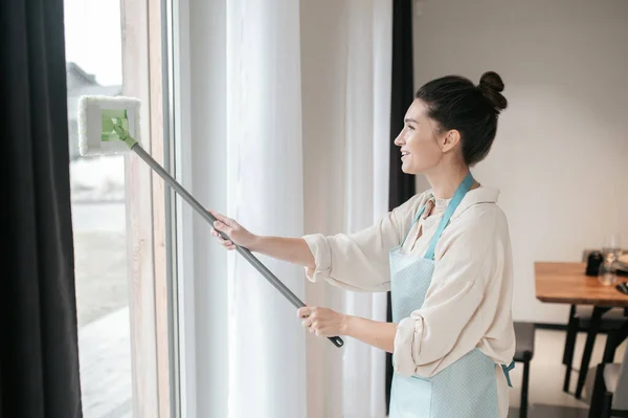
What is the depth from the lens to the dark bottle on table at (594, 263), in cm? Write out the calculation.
Edges: (596, 250), (593, 276)
True span across the line of sight: about 13.2 cm
Span in pixels = sqrt((596 - 593)^2 + (276 - 250)^2) = 26 px
Focal length: about 600 px
Depth = focal length * true span / span in pixels = 600 * 13.2 / 26 = 304.6 cm
